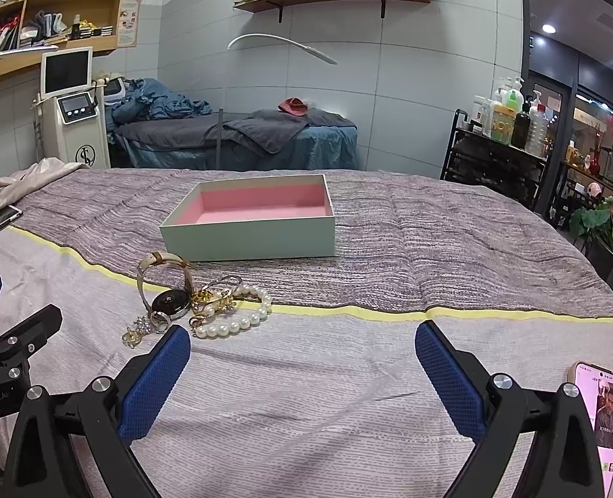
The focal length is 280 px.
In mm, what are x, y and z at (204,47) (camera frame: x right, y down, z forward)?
(-822, -1626, 1727)

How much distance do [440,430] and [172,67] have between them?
2.94 metres

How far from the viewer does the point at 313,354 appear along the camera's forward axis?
194 mm

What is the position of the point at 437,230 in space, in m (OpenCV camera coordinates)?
(0.176, -0.024, 0.349)

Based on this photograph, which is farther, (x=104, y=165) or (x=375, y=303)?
(x=104, y=165)

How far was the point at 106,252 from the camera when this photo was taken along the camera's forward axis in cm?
31.4

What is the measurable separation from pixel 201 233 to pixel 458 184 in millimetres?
511

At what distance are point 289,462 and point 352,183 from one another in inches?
18.03

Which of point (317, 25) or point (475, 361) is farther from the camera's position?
point (317, 25)

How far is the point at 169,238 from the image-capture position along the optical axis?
292 mm

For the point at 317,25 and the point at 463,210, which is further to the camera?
the point at 317,25

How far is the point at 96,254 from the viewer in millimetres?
308

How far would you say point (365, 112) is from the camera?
4.435 ft

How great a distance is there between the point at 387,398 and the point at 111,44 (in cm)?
209.0

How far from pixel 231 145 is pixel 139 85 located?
4.297 ft

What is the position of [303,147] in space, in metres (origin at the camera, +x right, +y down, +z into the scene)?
(-0.011, -0.370, 0.975)

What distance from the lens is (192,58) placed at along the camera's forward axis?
6.038 ft

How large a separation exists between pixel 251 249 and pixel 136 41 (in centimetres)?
299.1

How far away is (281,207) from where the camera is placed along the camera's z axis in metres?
0.42

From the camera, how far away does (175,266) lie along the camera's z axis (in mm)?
303

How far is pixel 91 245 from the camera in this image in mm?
318

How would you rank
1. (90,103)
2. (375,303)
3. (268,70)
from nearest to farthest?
1. (375,303)
2. (90,103)
3. (268,70)

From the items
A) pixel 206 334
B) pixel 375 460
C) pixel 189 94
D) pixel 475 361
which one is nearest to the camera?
pixel 475 361
